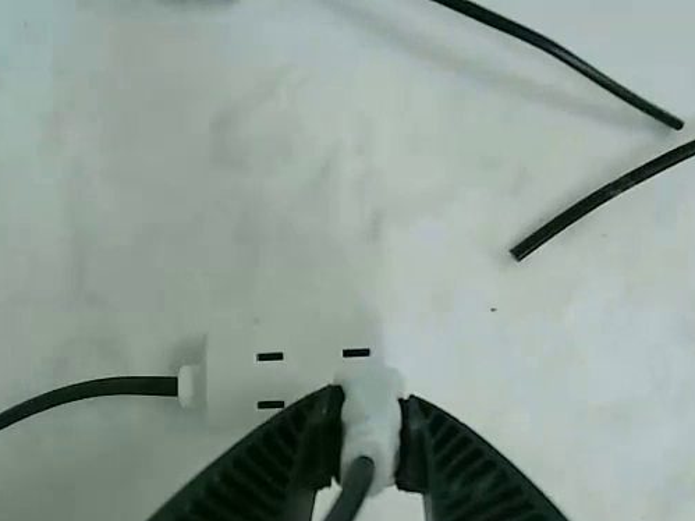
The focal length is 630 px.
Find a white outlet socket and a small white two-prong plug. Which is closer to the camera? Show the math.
White outlet socket: at (273, 378), depth ≈ 17.7 cm
Small white two-prong plug: at (371, 410), depth ≈ 12.6 cm
Comparison: 12.6 < 17.7
Closer: small white two-prong plug
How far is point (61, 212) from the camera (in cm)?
17.9
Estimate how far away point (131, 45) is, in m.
0.186
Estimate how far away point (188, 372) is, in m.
0.176
